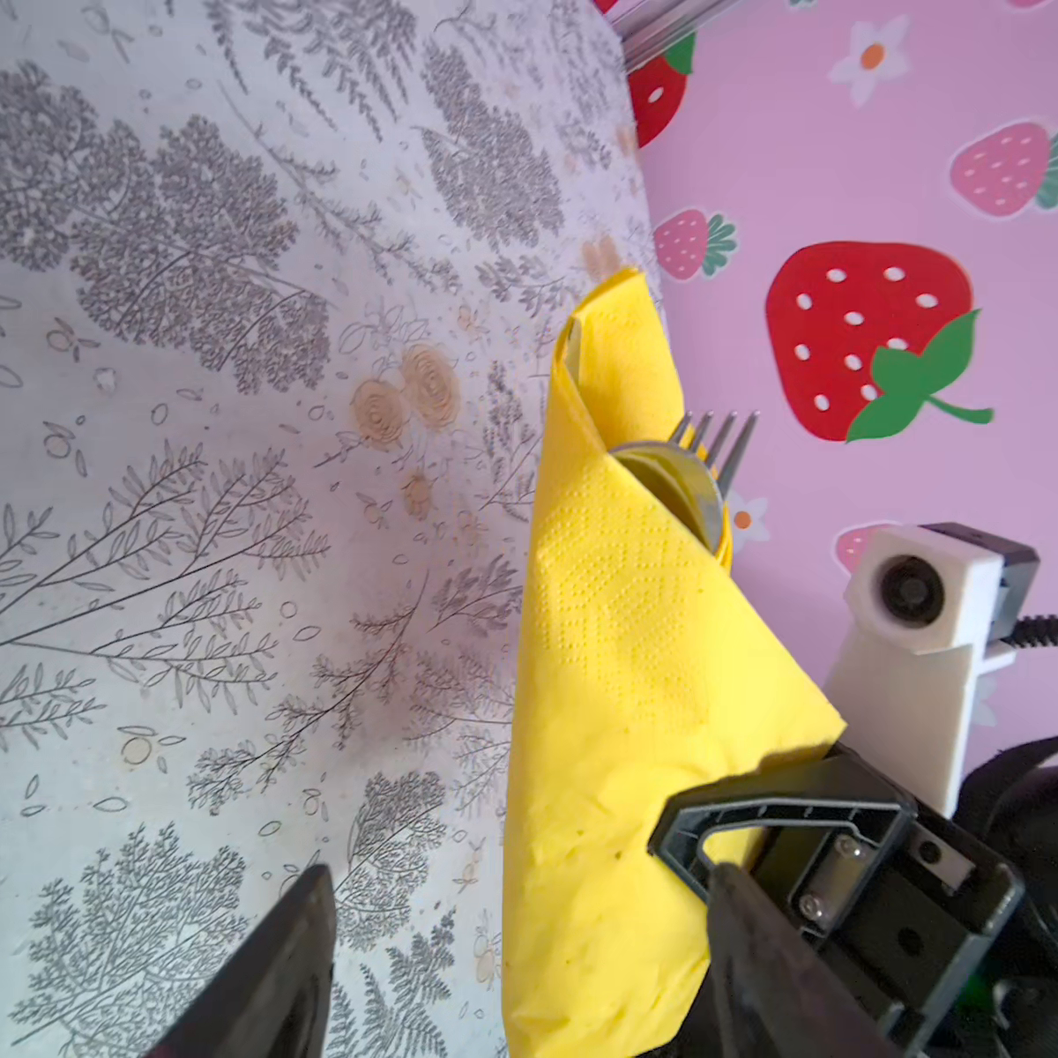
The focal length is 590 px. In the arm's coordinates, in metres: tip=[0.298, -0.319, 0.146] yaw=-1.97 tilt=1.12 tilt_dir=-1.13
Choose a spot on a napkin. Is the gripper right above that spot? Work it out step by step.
Napkin: at (665, 692)
Spot straight below the gripper: (136, 827)
Gap right in the image: about 0.050 m
Gap up in the image: about 0.032 m
Image right, in the arm's axes = (cos(yaw), sin(yaw)) = (cos(-1.97), sin(-1.97)) = (-0.389, -0.921)
Image up, in the arm's axes = (-sin(yaw), cos(yaw)) = (0.921, -0.389)
Move = gap right * image right + gap up * image up = 0.050 * (-0.389, -0.921) + 0.032 * (0.921, -0.389) = (0.010, -0.058) m
Goal = tip + move = (0.298, -0.319) + (0.010, -0.058) = (0.308, -0.377) m
Distance to move = sqrt(0.010^2 + (-0.058)^2) = 0.059 m
Lined up (within 0.02 m)? 0.059 >= 0.02, so no
